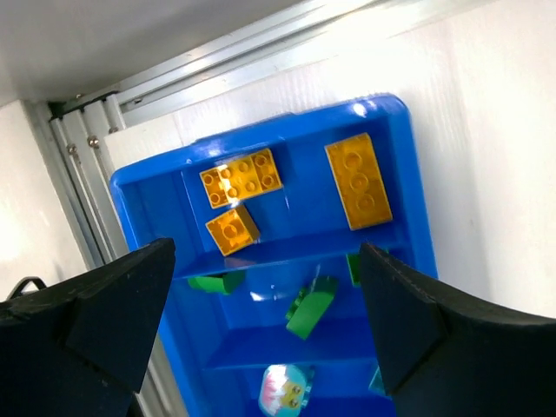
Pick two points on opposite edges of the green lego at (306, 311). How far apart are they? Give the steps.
Actual size ≈ 5.4 cm
Edges: (293, 332), (329, 276)
Apparent size = √((329 − 293)² + (332 − 276)²) = 67 px
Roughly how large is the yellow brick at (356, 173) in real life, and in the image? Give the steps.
Actual size ≈ 6.5 cm
Edges: (346, 139), (372, 225)
Apparent size = √((372 − 346)² + (225 − 139)²) = 90 px
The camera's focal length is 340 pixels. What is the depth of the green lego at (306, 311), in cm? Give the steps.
Distance from the camera = focal length × actual size / apparent size = 340 × 5.4 / 67 = 27.4 cm
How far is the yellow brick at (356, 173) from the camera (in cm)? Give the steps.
Distance from the camera = focal length × actual size / apparent size = 340 × 6.5 / 90 = 24.6 cm
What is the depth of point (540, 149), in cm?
23.5
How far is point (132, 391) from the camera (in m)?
0.111
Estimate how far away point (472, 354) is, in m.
0.062
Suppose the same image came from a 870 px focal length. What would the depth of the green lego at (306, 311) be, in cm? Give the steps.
Distance from the camera = focal length × actual size / apparent size = 870 × 5.4 / 67 = 70.1 cm
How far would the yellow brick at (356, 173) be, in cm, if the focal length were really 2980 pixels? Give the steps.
Distance from the camera = focal length × actual size / apparent size = 2980 × 6.5 / 90 = 215.2 cm
